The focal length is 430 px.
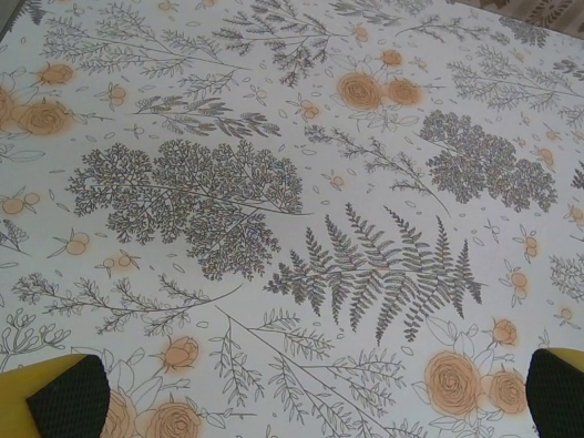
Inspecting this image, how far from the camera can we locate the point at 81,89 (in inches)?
12.48

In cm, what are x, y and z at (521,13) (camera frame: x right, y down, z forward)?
(25.8, -23.0, 46.8)

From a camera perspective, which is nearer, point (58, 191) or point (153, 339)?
point (153, 339)

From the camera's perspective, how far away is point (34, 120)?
300 mm

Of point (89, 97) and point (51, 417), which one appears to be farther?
point (89, 97)

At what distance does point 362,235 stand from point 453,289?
76 millimetres

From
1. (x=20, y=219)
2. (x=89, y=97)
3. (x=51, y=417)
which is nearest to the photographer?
(x=51, y=417)

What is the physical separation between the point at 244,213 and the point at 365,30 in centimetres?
22.3

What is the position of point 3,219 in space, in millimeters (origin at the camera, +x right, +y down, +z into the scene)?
(-177, 0, 270)

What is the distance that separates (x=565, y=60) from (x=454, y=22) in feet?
0.418

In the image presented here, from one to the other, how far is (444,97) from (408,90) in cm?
3.6

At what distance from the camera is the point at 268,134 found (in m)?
0.331

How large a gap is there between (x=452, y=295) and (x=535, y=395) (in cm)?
22.7

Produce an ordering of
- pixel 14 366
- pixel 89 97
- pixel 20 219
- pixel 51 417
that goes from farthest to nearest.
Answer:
pixel 89 97
pixel 20 219
pixel 14 366
pixel 51 417

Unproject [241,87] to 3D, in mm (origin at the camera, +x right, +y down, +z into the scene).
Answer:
(-40, -105, 345)

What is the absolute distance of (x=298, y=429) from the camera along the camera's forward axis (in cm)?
25.2

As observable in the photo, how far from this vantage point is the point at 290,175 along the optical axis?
320 millimetres

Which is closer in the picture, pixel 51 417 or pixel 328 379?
pixel 51 417

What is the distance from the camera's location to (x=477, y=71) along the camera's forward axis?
1.331 feet

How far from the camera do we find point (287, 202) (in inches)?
12.23

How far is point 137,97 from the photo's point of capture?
0.323 metres

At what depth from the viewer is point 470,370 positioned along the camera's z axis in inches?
11.23

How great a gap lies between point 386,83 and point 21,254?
0.305 meters
